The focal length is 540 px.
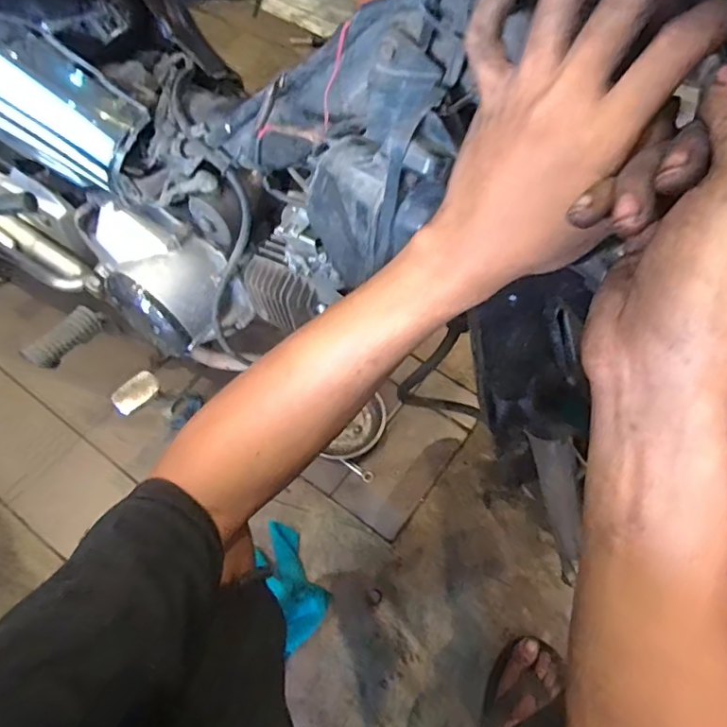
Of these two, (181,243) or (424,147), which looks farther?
(181,243)

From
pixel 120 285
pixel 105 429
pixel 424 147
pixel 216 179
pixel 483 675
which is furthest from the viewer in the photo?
pixel 105 429

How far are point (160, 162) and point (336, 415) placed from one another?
1.338ft

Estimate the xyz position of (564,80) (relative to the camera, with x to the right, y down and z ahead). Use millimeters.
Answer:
(78, -109, 204)

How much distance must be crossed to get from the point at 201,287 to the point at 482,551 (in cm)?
56.9

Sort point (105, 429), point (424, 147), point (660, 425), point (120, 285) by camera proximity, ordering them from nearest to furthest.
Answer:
point (660, 425) < point (424, 147) < point (120, 285) < point (105, 429)

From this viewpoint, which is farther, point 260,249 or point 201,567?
point 260,249

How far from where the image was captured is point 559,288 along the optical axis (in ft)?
0.93

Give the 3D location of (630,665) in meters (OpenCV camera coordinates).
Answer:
(0.116, 0.132, 0.227)

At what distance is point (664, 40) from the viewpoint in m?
0.19

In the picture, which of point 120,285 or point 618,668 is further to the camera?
point 120,285

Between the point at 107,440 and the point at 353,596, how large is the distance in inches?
20.42

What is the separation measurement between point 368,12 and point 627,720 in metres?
0.40

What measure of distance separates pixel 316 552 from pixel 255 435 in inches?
22.50

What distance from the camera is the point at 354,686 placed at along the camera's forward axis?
0.73 meters

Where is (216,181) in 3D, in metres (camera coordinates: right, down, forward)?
(-0.152, -0.190, 0.573)

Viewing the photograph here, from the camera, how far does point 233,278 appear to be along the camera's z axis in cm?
65.0

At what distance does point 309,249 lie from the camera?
464 millimetres

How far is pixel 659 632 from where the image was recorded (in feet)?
0.70

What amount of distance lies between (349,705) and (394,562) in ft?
0.64

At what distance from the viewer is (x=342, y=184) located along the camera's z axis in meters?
0.36

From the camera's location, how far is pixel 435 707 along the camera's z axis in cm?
72.1

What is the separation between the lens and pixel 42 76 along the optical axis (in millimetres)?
519
